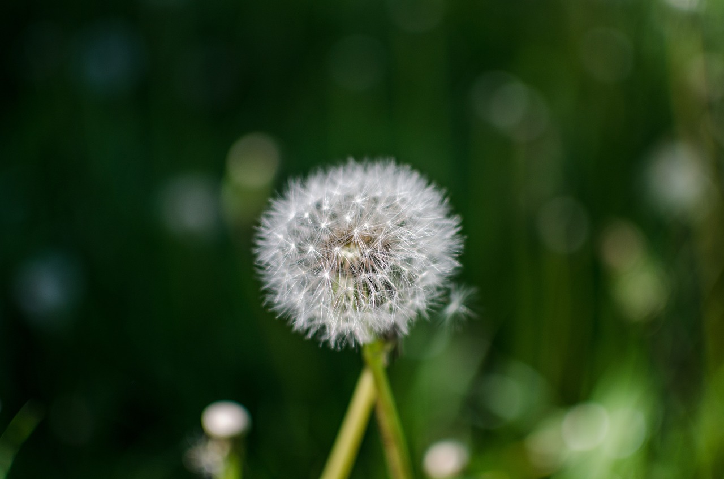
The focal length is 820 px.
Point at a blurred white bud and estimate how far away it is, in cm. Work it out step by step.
Position in the image: (225, 419)
Endpoints: (201, 419), (250, 419)
Size in the image = 250 - 201 = 49 px
True size: about 1.2 cm
Depth = focal length * true size / size in the image = 820 * 1.2 / 49 = 20.1 cm
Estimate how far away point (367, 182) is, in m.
0.21
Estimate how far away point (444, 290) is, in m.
0.20
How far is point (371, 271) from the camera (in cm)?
19.3
